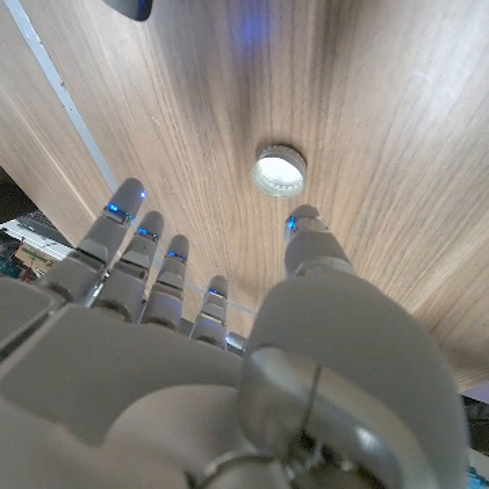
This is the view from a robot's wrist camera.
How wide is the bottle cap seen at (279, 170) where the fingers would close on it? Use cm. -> The true width of the bottle cap seen at (279, 170) is 3.9 cm.
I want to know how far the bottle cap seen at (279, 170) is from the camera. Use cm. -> The bottle cap seen at (279, 170) has a depth from the camera of 21.7 cm.
